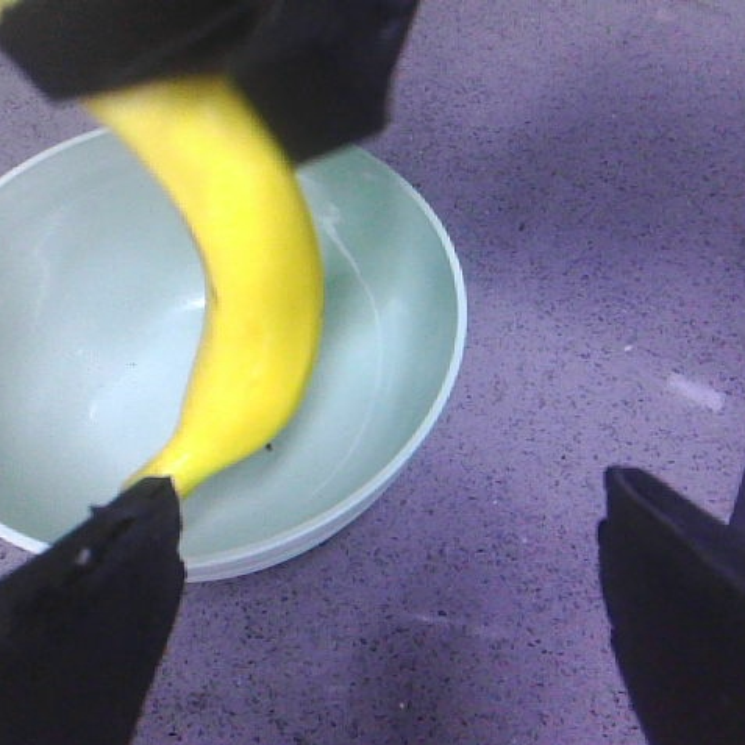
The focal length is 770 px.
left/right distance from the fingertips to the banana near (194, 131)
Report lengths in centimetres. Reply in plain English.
For the fingers to line up with the banana near (194, 131), the hand should shift 5.0 cm left.
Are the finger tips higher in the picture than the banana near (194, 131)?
No.
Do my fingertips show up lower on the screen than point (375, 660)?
No.
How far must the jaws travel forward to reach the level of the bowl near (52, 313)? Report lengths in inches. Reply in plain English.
The gripper's remaining advance to be level with the bowl near (52, 313) is 8.4 in.
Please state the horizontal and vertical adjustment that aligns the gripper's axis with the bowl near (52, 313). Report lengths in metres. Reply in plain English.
The in-plane displacement from the gripper axis to the bowl near (52, 313) amounts to 0.137 m left and 0.030 m down.
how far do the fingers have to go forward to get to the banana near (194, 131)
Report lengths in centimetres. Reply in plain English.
The forward distance from the fingertips along the tool axis to the banana near (194, 131) is 11.8 cm.
